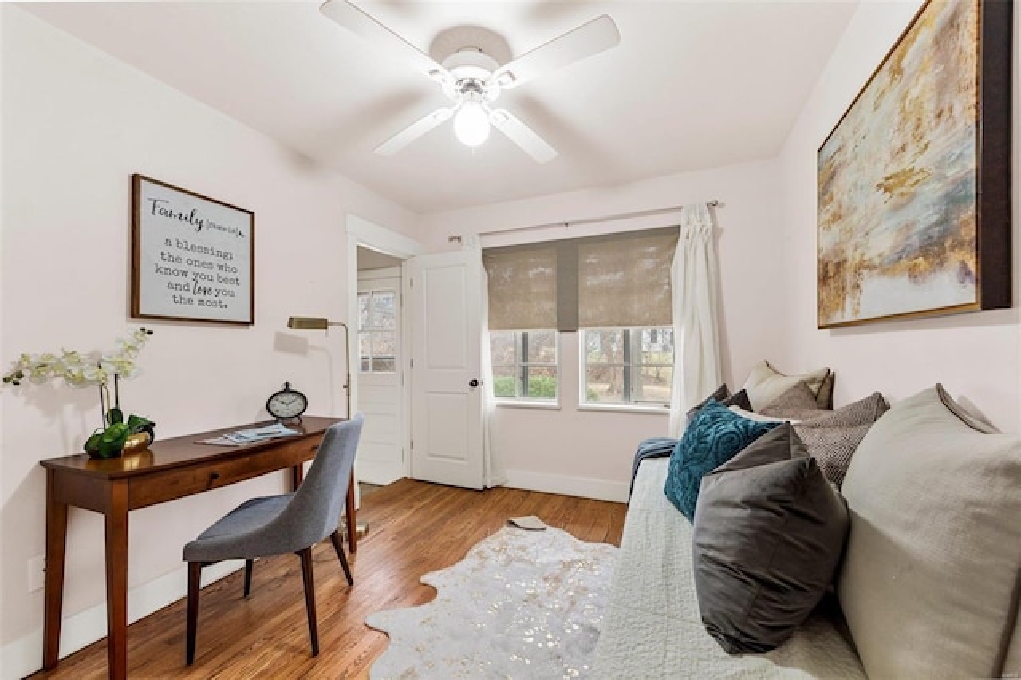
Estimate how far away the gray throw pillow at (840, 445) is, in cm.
121.1
